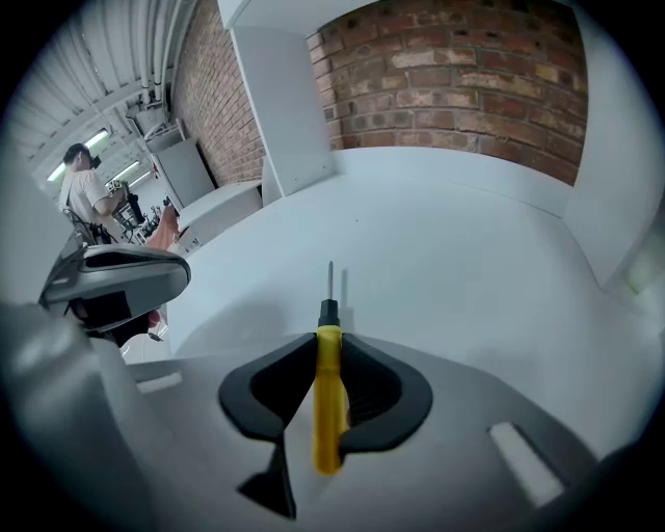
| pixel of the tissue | not visible |
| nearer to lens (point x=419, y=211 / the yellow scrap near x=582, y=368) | not in this picture |
| point x=267, y=125 depth estimate | 12.3 in |
